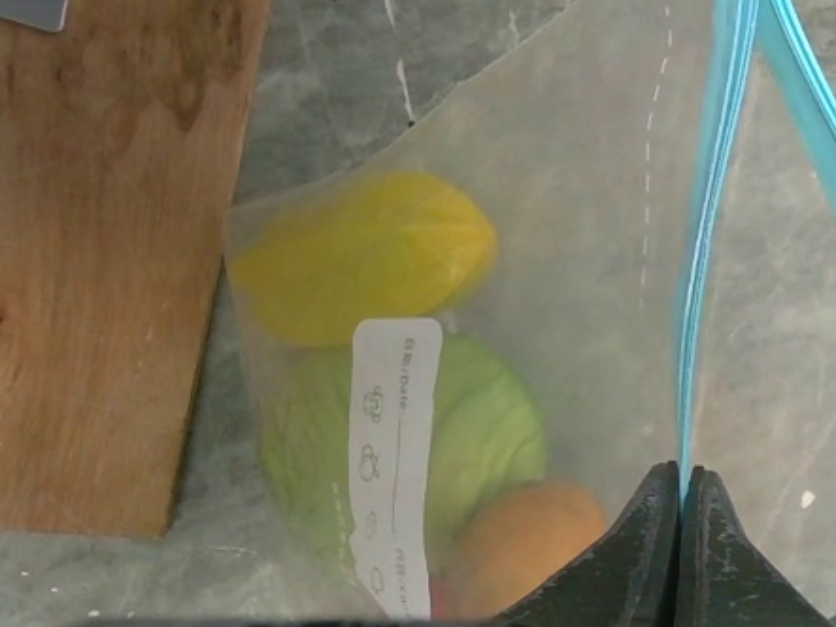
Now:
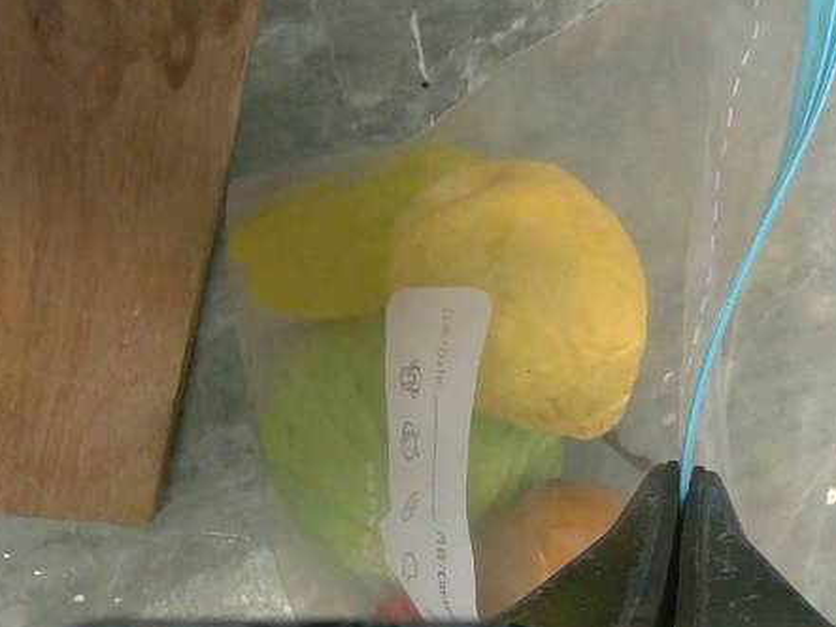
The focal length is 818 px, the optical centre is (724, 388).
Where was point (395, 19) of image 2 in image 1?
[382, 67]
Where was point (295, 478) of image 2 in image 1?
[300, 490]
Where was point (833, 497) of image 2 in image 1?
[808, 500]
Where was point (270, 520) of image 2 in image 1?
[275, 533]
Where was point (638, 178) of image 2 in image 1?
[611, 205]
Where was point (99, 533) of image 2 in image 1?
[112, 550]
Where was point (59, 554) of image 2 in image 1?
[74, 571]
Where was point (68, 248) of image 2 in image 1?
[86, 279]
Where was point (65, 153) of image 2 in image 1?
[83, 193]
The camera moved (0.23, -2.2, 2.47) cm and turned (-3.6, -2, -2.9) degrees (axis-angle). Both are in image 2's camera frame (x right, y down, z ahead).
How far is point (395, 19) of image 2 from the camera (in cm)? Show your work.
Match in image 1: (382, 67)
Lens distortion: small
Without the rotation = (382, 67) rotated by (3.6, 2, 2.9) degrees = (424, -6)
Disparity in x = 424 - 395 = 29 px
Pixels from centre = 424 - 724 = -300 px
Depth = (focal length * move right - pixels from centre * move ahead) / disparity = (818 * 0.23 - (-300) * 2.47) / 29 = (188.14 - (-741)) / 29 = 929.14 / 29 = 32.0 cm
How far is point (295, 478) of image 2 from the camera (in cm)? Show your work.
Match in image 1: (300, 490)
Lens distortion: small
Without the rotation = (300, 490) rotated by (3.6, 2, 2.9) degrees = (334, 417)
Disparity in y = 417 - 478 = -61 px
Pixels from centre = 417 - 388 = 29 px
Depth = (focal length * move down - pixels from centre * move ahead) / disparity = (818 * (-2.2) - 29 * 2.47) / (-61) = (-1799.6 - 71.63) / (-61) = -1871.23 / (-61) = 30.7 cm
